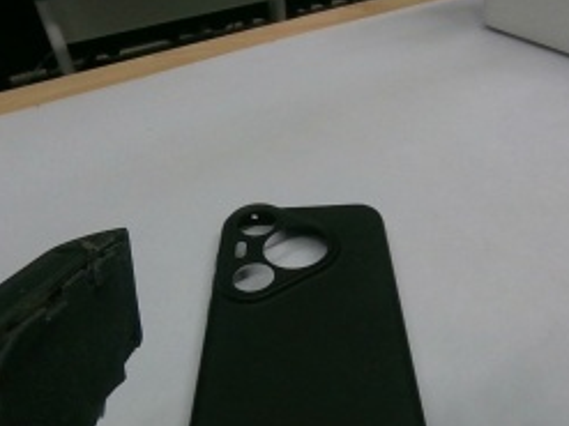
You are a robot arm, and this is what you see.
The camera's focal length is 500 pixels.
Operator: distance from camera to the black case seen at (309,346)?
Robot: Approximately 18.4 cm.
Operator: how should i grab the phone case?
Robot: pinch it gently by its side edges
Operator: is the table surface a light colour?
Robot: yes, it's whitish
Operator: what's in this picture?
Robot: a dark phone case with camera cutouts lies on a white surface with a wooden edge behind it, and a dark gripper finger pokes in from the left.
